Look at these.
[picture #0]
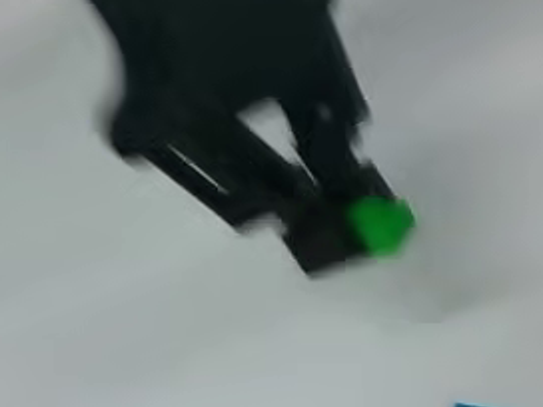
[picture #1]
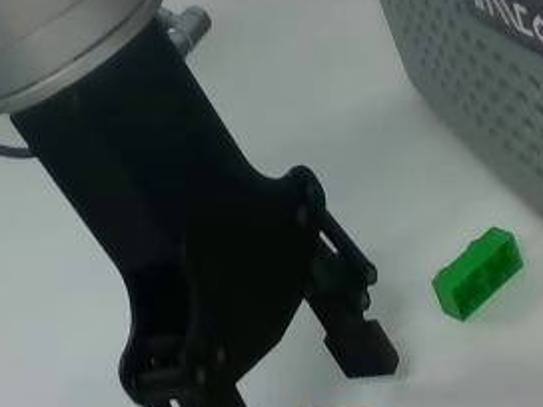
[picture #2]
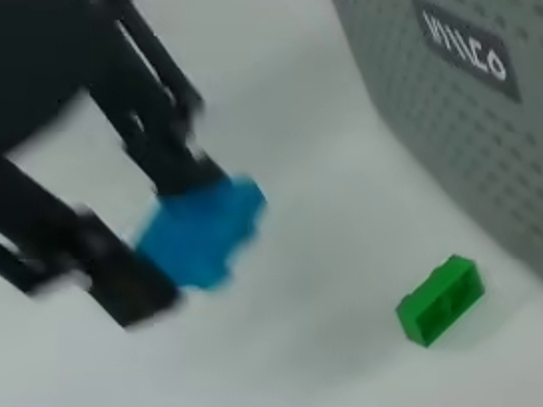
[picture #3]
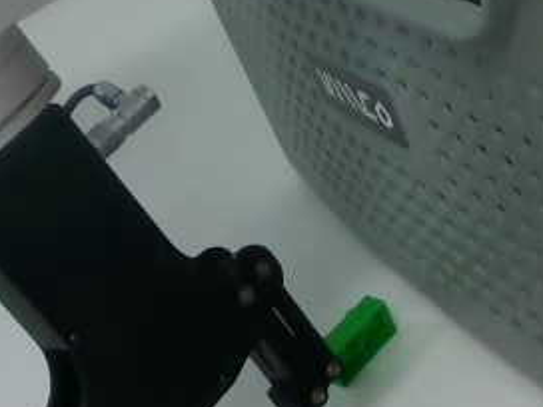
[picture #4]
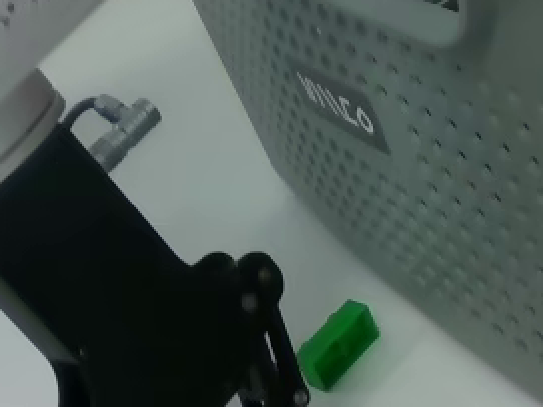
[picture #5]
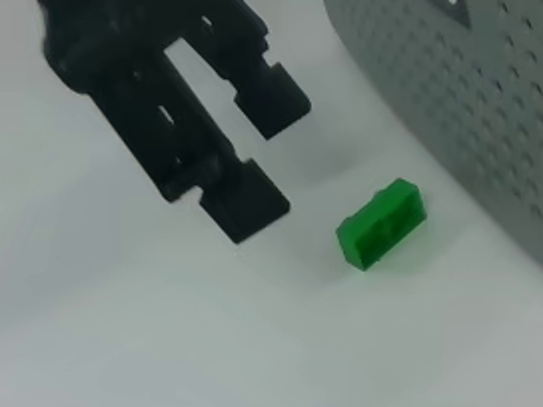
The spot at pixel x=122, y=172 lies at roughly 0.498 m from the camera.
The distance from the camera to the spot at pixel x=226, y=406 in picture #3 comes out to 0.445 m.
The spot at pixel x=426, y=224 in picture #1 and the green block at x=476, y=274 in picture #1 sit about 0.049 m from each other.
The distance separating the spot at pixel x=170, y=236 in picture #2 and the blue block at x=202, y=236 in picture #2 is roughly 0.010 m.
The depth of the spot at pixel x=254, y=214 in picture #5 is 0.377 m.
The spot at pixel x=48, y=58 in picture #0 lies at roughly 0.664 m from the camera.
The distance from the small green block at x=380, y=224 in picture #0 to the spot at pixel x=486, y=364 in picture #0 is 0.060 m.
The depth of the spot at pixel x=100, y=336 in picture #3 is 0.309 m.
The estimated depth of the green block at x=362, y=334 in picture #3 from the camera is 0.429 m.
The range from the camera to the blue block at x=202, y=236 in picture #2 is 0.369 m.
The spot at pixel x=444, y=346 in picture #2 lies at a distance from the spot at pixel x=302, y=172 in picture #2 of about 0.132 m.
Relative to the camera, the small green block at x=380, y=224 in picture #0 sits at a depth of 0.389 m.
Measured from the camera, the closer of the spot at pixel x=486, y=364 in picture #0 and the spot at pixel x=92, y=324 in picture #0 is the spot at pixel x=486, y=364 in picture #0.
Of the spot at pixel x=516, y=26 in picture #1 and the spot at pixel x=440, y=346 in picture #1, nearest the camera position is the spot at pixel x=516, y=26 in picture #1.
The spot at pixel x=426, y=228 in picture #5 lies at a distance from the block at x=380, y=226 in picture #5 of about 0.019 m.
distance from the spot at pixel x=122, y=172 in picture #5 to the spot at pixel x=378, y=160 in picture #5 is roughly 0.110 m
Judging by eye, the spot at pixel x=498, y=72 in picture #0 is 0.520 m from the camera.
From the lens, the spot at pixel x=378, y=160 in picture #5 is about 0.455 m away.
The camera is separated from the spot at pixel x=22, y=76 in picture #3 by 0.291 m.
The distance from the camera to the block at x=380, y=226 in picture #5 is 0.414 m.
